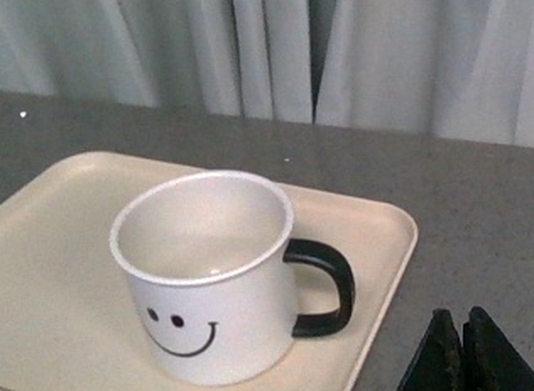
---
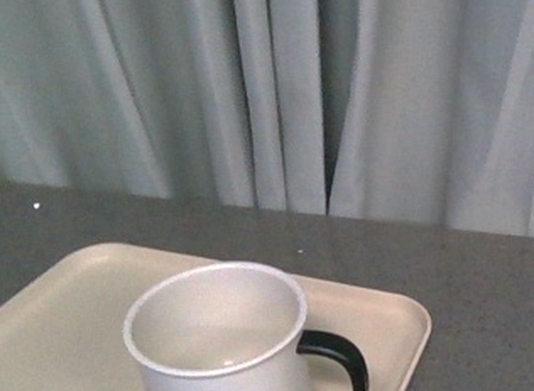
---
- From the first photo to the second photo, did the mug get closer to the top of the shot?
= no
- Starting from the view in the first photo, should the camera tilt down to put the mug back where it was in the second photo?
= no
